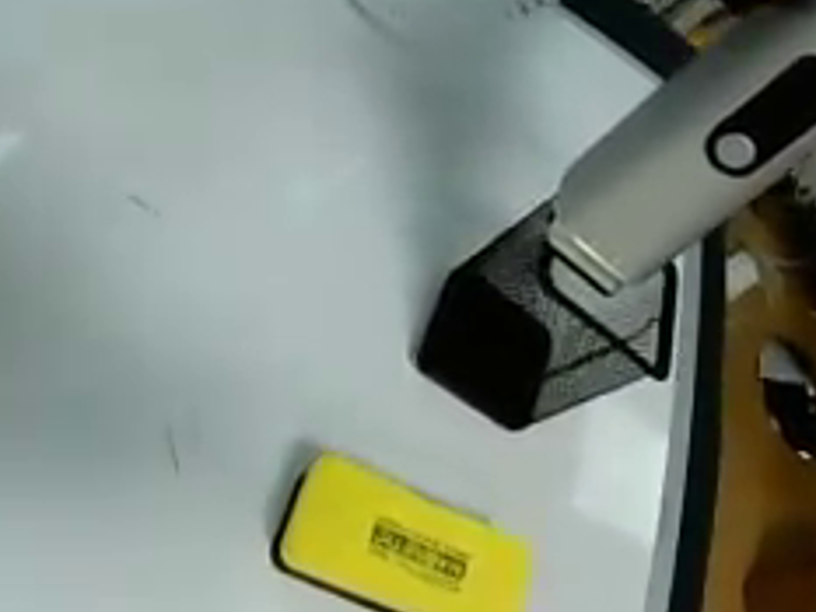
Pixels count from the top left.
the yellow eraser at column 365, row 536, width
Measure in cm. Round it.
5cm
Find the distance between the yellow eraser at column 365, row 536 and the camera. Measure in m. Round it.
0.30m
